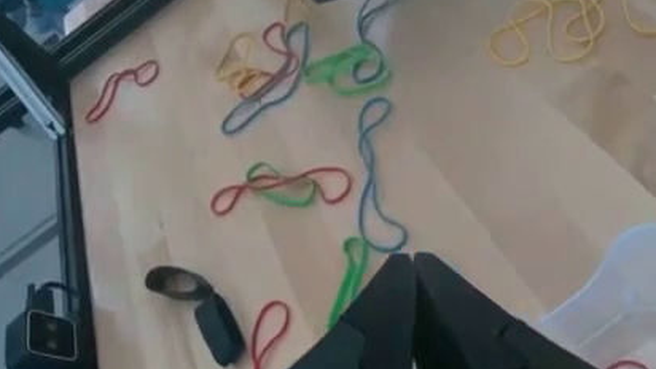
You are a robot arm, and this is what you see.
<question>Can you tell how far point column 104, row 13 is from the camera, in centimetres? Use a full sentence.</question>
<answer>Relative to the camera, point column 104, row 13 sits at a depth of 73.7 cm.</answer>
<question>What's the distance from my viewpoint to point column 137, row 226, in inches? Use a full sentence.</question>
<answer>Point column 137, row 226 is at a depth of 20.1 in.</answer>
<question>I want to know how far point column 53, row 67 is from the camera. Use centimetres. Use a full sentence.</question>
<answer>In camera coordinates, point column 53, row 67 has a depth of 72.8 cm.</answer>
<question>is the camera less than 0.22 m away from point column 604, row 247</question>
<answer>no</answer>
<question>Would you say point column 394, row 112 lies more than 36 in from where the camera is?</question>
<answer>no</answer>
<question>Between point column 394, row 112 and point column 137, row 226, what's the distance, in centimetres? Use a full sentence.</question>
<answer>distance from point column 394, row 112 to point column 137, row 226 is roughly 27.4 cm</answer>
